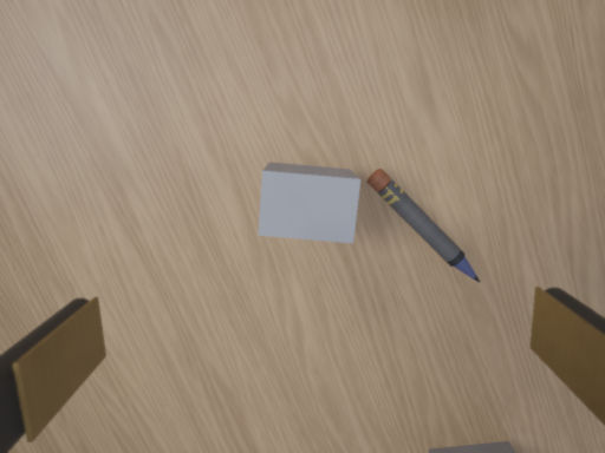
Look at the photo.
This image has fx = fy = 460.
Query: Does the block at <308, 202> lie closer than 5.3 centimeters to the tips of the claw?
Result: no
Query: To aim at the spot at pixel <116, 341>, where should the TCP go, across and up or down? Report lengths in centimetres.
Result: The move is 11.5 centimeters to the left and 7.7 centimeters down.
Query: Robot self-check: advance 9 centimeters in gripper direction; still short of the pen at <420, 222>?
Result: yes
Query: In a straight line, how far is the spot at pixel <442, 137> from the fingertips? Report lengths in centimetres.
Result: roughly 16.4 centimeters
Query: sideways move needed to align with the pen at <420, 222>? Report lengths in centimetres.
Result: It comes to 5.7 centimeters to the right.
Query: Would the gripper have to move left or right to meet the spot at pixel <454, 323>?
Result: The spot at pixel <454, 323>? right.
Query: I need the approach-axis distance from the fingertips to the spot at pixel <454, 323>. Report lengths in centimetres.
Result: About 14.3 centimeters.
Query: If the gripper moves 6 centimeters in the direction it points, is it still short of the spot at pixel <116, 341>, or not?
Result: yes
